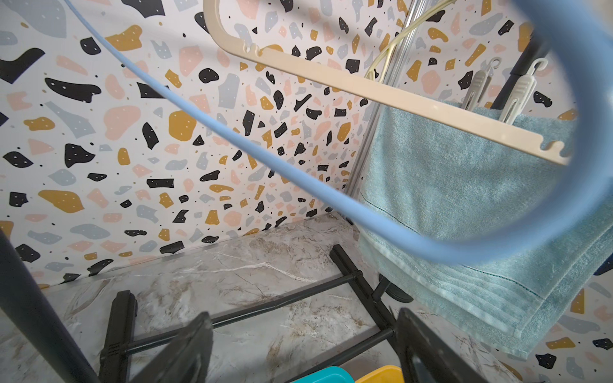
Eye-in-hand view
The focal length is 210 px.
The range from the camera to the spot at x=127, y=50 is 35.3 cm.
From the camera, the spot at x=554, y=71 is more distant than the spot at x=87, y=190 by 6.3 cm.
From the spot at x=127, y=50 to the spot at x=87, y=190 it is 25.6 cm.
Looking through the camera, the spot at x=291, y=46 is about 50.3 cm away.
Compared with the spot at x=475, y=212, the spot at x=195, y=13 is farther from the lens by 9.1 cm.
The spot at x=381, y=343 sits 51.8 cm from the camera.
